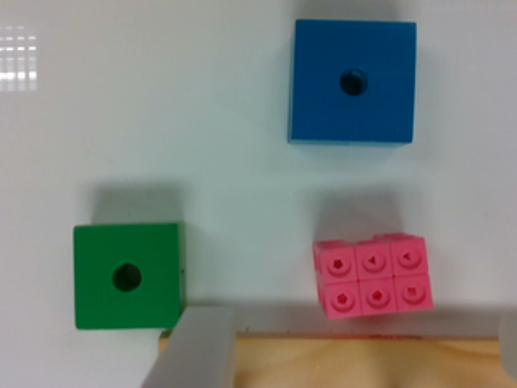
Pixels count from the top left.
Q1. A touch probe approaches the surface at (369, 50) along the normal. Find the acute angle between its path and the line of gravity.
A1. ~1°

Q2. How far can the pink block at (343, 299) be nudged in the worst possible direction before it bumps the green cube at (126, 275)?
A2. ~0.079 m

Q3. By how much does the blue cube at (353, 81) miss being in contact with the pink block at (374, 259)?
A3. ~0.056 m

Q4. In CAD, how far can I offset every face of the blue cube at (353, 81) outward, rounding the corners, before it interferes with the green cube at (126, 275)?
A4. ~0.080 m

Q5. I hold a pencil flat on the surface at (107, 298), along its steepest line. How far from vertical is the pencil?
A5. ~88°

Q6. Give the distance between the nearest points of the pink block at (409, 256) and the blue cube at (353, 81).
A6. ~0.055 m

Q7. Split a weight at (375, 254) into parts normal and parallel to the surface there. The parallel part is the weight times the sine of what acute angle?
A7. ~9°

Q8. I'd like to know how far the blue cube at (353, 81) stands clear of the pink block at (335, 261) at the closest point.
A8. ~0.057 m

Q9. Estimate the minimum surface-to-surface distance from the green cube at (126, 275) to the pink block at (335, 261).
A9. ~0.077 m

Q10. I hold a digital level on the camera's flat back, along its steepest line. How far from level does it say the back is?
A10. ~0°

